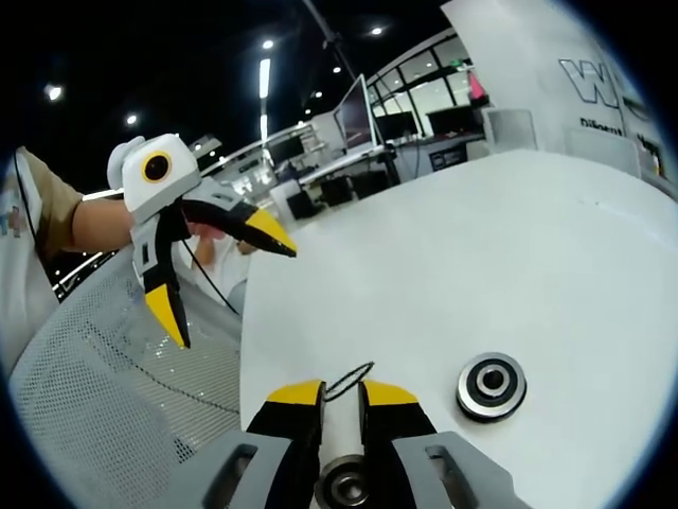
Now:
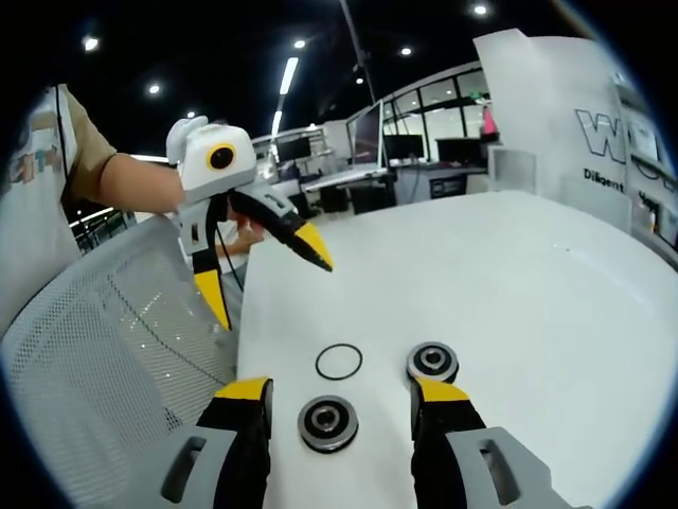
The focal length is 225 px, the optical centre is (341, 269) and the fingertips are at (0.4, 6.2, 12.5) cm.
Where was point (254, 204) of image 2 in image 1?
[203, 206]
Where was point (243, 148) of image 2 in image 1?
[176, 152]
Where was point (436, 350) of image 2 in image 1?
[497, 367]
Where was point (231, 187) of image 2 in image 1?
[177, 196]
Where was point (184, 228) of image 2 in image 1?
[137, 250]
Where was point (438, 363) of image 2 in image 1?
[499, 387]
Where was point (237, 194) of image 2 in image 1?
[187, 202]
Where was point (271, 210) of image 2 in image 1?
[219, 207]
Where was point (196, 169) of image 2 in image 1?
[135, 187]
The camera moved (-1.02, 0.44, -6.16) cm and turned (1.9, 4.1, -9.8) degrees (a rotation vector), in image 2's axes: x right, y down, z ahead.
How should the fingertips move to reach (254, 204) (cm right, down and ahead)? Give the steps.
Same point in image 1: (203, 206)
Lens distortion: too large to triangulate
Depth ≈ 19.9 cm
Right of the camera ≈ -8.4 cm
Down from the camera ≈ -6.3 cm
From the fingertips = (right, down, depth) − fingertips = (-8.4, -6.3, 19.9) − (0.4, 6.2, 12.5) = (-8.8, -12.5, 7.4) cm
Would closing now pinch that exact spot? no
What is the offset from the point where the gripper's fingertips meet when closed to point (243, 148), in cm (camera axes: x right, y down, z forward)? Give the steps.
Same point in image 1: (176, 152)
Lens distortion: too large to triangulate
Depth ≈ 16.7 cm
Right of the camera ≈ -8.9 cm
Down from the camera ≈ -10.8 cm
From the fingertips = (right, down, depth) − fingertips = (-8.9, -10.8, 16.7) − (0.4, 6.2, 12.5) = (-9.3, -17.0, 4.2) cm
Would closing now pinch that exact spot? no
